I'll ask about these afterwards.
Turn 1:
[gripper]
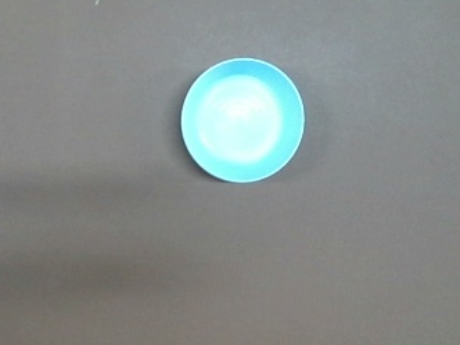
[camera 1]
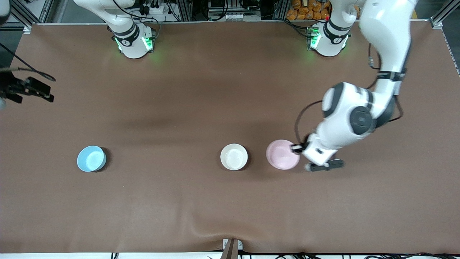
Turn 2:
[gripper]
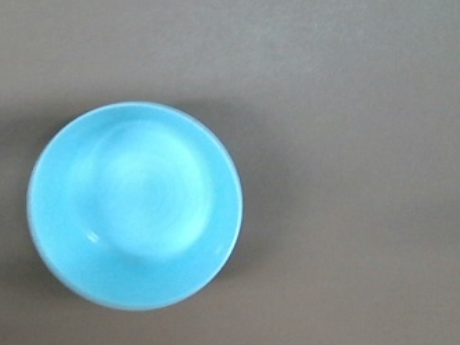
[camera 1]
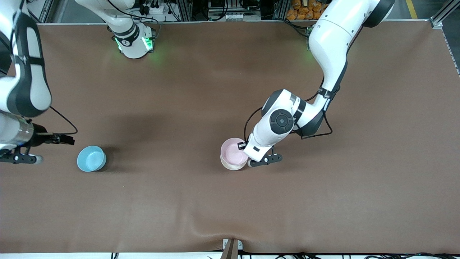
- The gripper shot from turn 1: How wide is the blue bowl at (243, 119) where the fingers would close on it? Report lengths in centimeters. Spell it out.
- twelve centimetres
